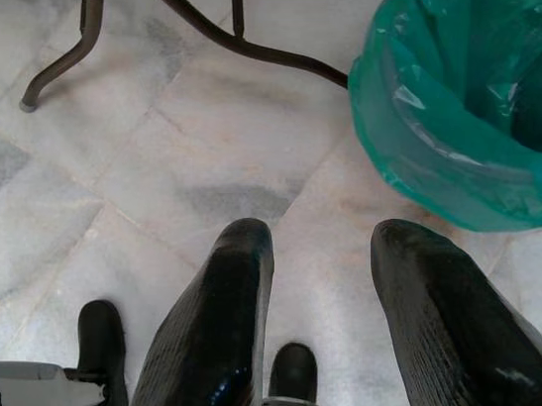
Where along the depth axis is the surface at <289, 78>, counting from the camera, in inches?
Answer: 29 inches.
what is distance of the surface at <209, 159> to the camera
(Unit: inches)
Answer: 28 inches.
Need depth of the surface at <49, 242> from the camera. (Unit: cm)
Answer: 70 centimetres.
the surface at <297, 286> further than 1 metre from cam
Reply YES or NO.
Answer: NO.
